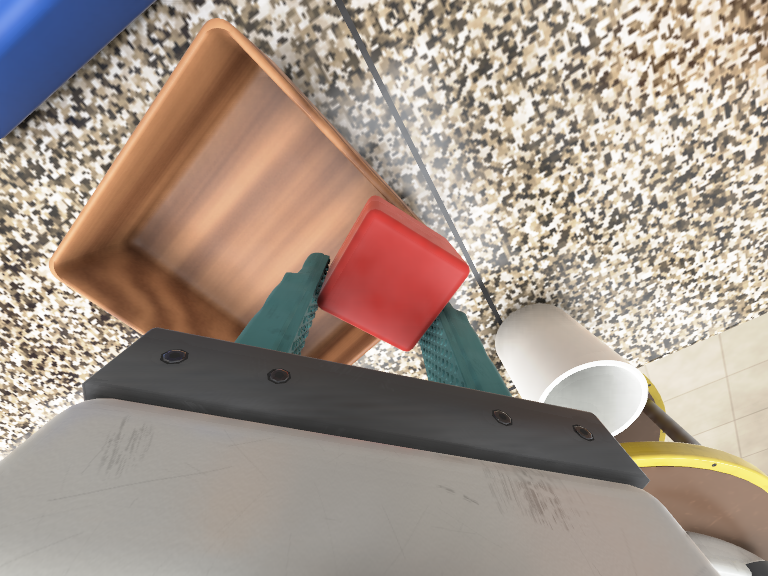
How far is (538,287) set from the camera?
0.918 ft

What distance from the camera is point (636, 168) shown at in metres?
0.242

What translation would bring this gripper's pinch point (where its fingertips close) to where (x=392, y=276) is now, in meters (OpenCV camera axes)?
(0.010, -0.003, -0.055)

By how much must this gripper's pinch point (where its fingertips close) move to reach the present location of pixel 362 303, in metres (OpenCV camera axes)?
(-0.003, 0.008, -0.051)

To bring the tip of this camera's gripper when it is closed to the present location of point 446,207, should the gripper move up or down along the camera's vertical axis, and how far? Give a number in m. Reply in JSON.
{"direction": "up", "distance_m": 0.062}

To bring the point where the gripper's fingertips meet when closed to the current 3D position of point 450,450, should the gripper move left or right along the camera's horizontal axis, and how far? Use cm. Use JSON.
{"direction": "right", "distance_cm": 1.9}

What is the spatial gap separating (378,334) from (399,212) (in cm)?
5.9

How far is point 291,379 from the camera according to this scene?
0.066 metres

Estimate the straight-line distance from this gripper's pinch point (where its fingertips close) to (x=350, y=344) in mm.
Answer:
74

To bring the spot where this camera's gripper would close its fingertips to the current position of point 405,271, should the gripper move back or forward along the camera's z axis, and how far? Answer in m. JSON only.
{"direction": "back", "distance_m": 0.056}

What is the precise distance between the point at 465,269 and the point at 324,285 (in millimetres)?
60

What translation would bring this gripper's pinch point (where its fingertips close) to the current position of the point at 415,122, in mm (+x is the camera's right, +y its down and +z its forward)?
(29, -117, 40)

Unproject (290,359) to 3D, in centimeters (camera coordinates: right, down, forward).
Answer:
(-2.1, 1.6, 7.2)

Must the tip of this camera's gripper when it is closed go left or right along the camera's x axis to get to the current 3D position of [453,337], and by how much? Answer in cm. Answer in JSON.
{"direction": "right", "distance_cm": 3.4}

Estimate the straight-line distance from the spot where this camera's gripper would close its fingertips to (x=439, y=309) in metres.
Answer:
0.058

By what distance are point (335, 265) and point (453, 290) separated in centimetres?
5.1

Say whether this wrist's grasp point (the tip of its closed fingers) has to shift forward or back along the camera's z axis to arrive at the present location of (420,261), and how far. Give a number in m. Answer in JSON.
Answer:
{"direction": "back", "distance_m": 0.058}

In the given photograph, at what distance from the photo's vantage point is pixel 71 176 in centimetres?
23.3

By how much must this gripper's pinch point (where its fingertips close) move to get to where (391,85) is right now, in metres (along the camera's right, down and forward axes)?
(0.012, -0.137, 0.031)

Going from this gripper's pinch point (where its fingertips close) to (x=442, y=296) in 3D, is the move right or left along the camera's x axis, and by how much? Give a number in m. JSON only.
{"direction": "right", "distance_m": 0.031}
